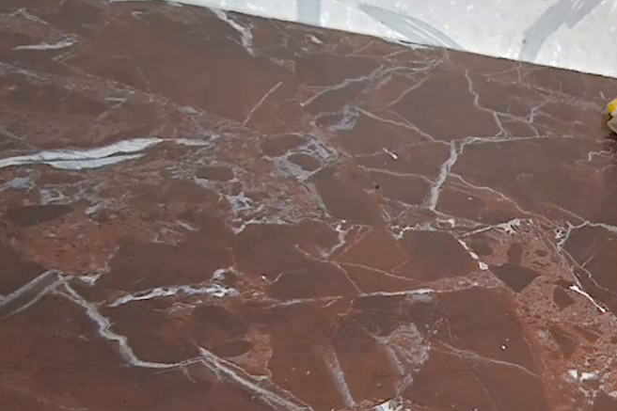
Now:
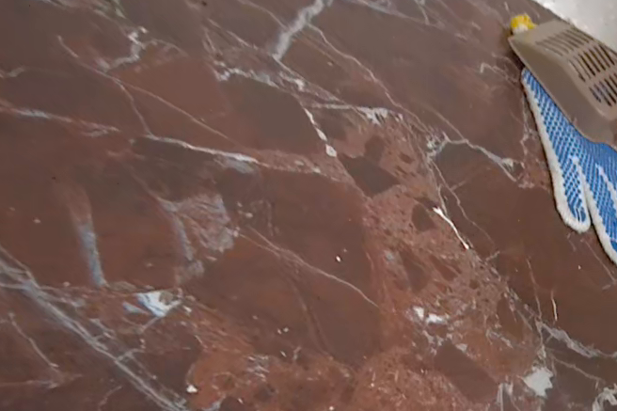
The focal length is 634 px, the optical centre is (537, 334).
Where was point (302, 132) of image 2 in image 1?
[460, 258]
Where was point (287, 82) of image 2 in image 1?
[443, 224]
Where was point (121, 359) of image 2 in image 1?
out of view
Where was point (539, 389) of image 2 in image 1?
out of view
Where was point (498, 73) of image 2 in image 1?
[605, 155]
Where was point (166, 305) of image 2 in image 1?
[394, 410]
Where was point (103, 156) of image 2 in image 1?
[337, 317]
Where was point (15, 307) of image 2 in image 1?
out of view
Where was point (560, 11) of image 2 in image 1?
out of view
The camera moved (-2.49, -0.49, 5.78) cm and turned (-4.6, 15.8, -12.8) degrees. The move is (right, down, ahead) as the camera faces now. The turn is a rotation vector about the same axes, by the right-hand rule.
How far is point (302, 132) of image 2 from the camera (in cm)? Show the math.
In image 1: (460, 258)
Lens distortion: small, but non-square pixels can throw off triangulation
Depth ≈ 30.6 cm
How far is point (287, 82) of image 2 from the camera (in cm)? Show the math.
In image 1: (443, 224)
Lens distortion: small, but non-square pixels can throw off triangulation
Depth ≈ 31.7 cm
